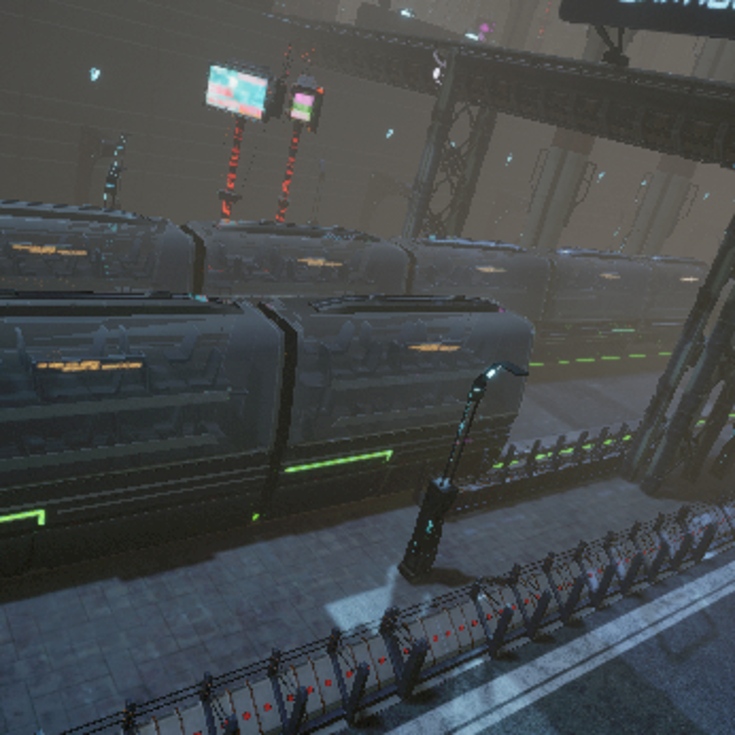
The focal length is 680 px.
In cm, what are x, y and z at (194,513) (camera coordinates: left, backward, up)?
(372, -1451, -310)

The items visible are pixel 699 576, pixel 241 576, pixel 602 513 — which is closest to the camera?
pixel 241 576

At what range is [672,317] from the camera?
37900mm

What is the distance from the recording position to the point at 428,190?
29.2m

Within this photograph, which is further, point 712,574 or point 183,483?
point 712,574

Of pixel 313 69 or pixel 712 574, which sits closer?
pixel 712 574

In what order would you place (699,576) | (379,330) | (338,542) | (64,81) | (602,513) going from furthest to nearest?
(64,81)
(379,330)
(602,513)
(699,576)
(338,542)

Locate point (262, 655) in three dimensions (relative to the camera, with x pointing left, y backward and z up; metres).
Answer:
(1.95, -12.56, -5.29)

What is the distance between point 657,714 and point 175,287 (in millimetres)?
16205

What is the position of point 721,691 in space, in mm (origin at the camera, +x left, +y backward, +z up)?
(-7483, -14794, -6862)

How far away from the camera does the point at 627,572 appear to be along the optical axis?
682 inches

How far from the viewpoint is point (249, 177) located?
38.5 metres

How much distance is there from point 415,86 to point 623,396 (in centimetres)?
1776

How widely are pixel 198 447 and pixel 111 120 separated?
24.5 metres

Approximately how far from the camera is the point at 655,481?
21978 mm

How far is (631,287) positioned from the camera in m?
35.7

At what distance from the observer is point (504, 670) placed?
45.1 ft

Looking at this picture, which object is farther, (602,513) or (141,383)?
(602,513)

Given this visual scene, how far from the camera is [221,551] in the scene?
48.6 feet

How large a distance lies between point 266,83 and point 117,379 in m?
14.3

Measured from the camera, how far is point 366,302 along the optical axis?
16150mm

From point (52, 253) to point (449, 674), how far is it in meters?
13.5

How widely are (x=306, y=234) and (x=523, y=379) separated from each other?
27.7ft
